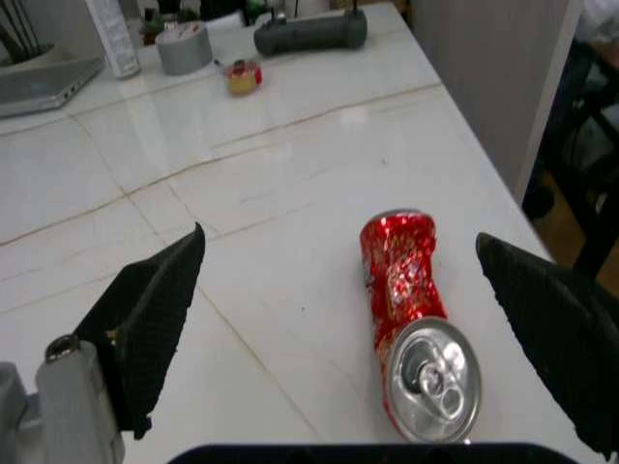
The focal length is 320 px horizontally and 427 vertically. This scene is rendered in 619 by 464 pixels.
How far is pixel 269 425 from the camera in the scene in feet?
0.686

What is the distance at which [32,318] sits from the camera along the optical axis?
294 millimetres

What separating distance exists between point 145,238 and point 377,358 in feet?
0.870

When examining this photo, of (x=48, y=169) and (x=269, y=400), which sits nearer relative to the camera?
(x=269, y=400)

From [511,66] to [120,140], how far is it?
30.44 inches

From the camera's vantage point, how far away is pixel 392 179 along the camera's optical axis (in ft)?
1.144

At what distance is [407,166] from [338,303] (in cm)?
16.6

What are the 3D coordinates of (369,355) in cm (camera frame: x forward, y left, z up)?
(23.0, -4.6, -6.7)

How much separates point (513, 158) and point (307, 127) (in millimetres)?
536

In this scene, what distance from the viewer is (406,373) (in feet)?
0.608

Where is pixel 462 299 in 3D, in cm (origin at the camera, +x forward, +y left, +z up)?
(24.7, -12.3, -3.9)

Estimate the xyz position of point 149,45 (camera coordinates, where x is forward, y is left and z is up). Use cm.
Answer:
(80.7, 41.2, 36.7)

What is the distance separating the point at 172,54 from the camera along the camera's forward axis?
24.45 inches

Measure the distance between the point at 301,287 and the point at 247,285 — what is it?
5.0 cm

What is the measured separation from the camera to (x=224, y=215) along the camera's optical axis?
1.146ft

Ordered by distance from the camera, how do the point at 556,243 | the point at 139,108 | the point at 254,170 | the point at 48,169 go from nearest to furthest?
the point at 254,170 < the point at 48,169 < the point at 139,108 < the point at 556,243

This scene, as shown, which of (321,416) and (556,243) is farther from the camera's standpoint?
(556,243)

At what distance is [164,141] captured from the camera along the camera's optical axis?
473 millimetres

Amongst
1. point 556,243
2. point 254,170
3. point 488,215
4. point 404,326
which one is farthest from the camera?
point 556,243

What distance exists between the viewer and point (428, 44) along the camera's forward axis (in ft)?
3.539

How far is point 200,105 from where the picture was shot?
1.754ft

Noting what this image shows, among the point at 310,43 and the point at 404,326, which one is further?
the point at 310,43

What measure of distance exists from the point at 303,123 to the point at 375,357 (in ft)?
0.970
